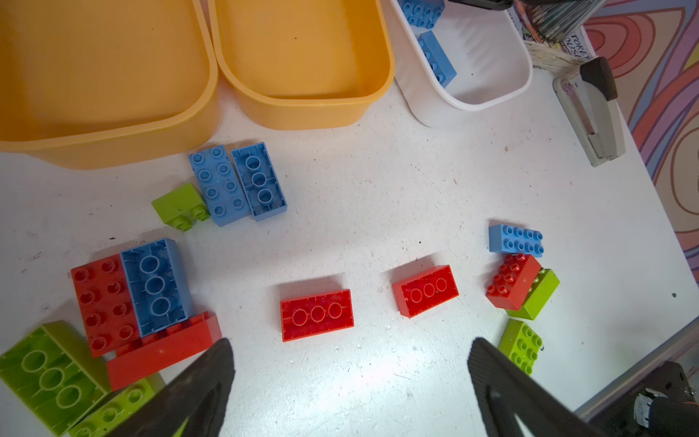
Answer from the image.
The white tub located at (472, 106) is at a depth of 0.262 m.
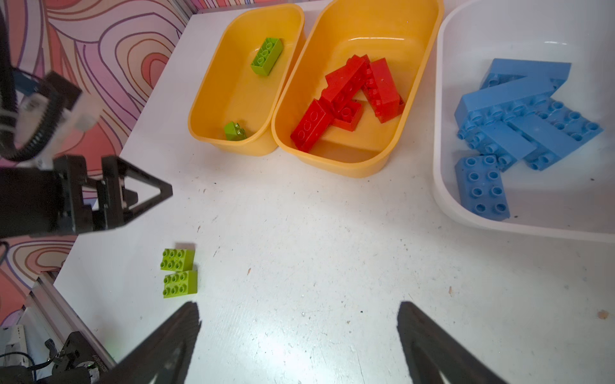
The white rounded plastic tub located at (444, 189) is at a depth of 0.195 m.
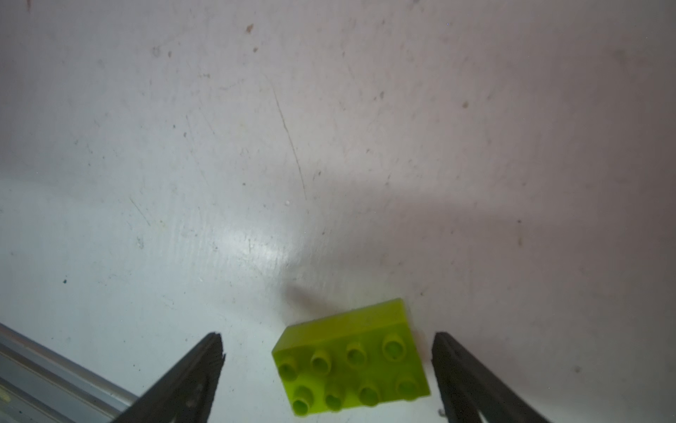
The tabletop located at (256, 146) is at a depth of 0.119 m.
